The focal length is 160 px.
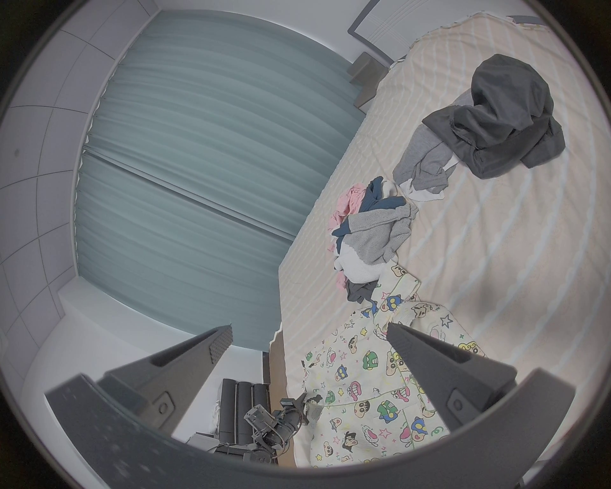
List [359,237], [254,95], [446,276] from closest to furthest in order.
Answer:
1. [446,276]
2. [359,237]
3. [254,95]

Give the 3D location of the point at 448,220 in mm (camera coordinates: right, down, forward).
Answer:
(322, -54, 298)

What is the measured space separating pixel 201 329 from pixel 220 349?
2150mm

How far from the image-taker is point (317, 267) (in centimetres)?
78.6

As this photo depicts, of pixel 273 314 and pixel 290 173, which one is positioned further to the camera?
pixel 273 314

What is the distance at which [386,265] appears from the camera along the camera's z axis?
15.05 inches

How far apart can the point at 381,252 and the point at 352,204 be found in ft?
0.622

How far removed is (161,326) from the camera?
4.727 feet

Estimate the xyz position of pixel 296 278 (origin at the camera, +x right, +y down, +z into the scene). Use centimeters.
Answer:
(-5.6, 20.2, 98.2)

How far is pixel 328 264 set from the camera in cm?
71.1

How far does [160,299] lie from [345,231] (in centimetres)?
202.9

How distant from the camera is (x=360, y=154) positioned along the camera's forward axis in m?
0.821

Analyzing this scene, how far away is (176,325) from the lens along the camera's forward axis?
4.980ft

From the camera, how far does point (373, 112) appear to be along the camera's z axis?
0.837 metres

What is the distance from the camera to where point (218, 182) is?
1.168m

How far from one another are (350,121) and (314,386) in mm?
1760

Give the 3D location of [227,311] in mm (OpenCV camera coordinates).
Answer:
(-853, 725, 1626)

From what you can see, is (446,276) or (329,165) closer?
(446,276)

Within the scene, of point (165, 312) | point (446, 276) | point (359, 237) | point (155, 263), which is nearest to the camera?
point (446, 276)

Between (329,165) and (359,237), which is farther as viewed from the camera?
(329,165)

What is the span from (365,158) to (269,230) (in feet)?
3.073

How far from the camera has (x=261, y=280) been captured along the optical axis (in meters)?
1.596

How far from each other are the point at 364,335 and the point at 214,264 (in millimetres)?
1441
